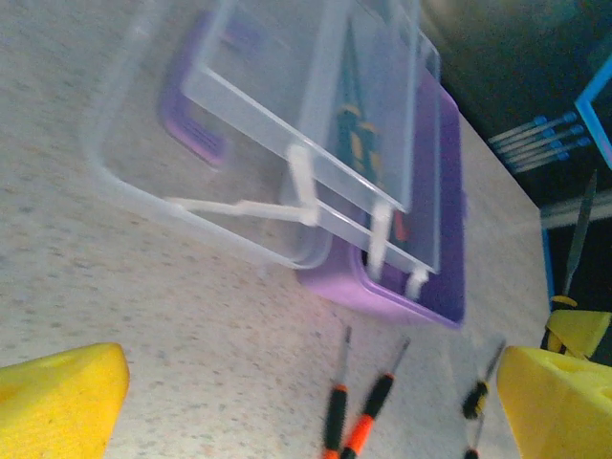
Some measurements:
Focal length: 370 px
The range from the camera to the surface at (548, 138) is 671mm.
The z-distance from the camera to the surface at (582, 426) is 65mm.
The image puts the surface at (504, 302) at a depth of 574mm.
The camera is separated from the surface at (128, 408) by 203mm.
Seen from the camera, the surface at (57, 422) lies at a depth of 70mm.
